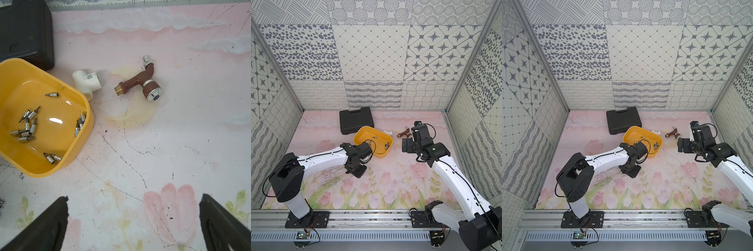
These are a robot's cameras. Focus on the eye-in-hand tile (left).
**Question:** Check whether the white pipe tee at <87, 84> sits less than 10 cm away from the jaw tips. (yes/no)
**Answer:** No.

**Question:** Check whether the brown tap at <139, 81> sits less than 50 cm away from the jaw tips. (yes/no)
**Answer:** Yes.

